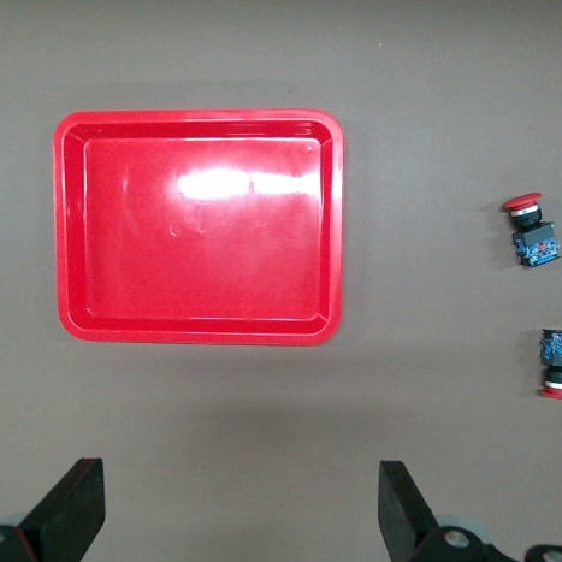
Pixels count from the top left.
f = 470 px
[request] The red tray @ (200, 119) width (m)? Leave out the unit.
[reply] 0.328
